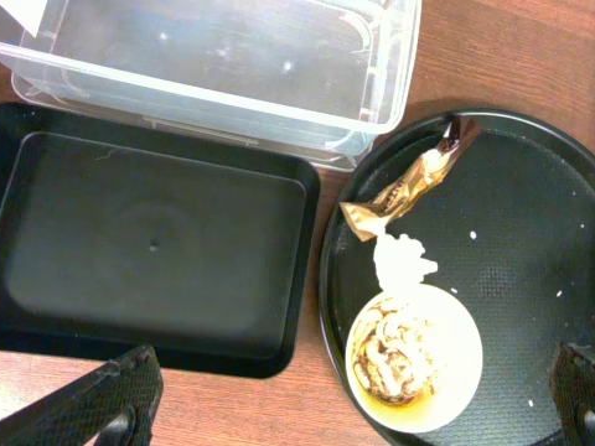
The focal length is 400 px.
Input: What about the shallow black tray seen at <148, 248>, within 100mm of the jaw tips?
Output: no
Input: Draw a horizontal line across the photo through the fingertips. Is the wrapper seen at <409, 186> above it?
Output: Yes.
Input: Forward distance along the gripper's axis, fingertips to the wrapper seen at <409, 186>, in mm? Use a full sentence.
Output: Looking down the gripper's axis, the fingertips are behind the wrapper seen at <409, 186> by 295mm.
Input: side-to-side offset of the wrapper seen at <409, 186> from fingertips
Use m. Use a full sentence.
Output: Measured sideways from the fingers, the position of the wrapper seen at <409, 186> is 0.048m right.
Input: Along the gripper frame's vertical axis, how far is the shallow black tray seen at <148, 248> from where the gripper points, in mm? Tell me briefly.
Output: Shift 102mm down.
